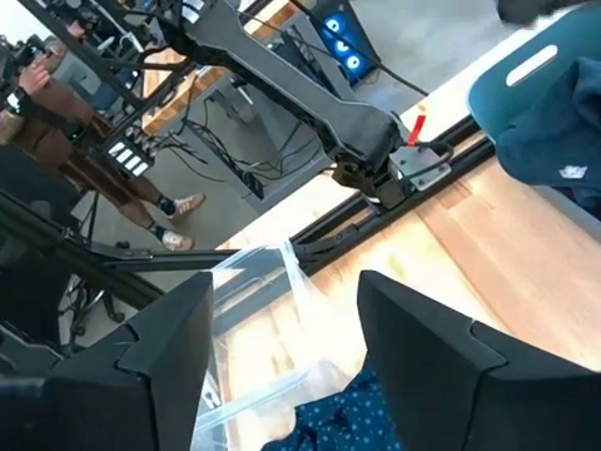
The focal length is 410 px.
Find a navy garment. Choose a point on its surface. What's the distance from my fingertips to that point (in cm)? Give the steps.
Where the fingertips would meet: pixel (295, 295), depth ≈ 10.9 cm
Navy garment: pixel (579, 144), depth ≈ 36.0 cm
Ahead = object depth - fingertip depth = 36.0 - 10.9 = 25.1 cm
Right of the fingertips ≈ 27.9 cm
Down from the fingertips ≈ -9.1 cm
Total distance = √(ahead² + right² + down²) = √(25.1² + 27.9² + (-9.1)²) = 38.6 cm
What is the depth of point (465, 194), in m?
0.537
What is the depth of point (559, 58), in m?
0.468
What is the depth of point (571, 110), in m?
0.364
